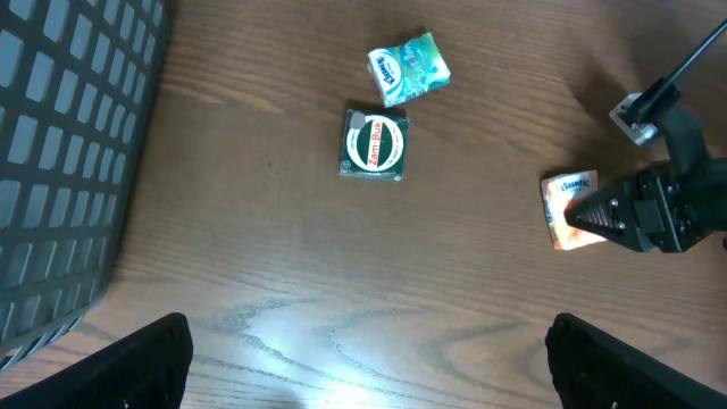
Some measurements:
- For the spot at (x=77, y=368) and the spot at (x=205, y=341), which is farther from the camera?
- the spot at (x=205, y=341)
- In the actual world, the spot at (x=640, y=178) is how far from the spot at (x=517, y=301)?
- 16.5 cm
- How far back from the lens is the spot at (x=640, y=178)?
- 30.0 cm
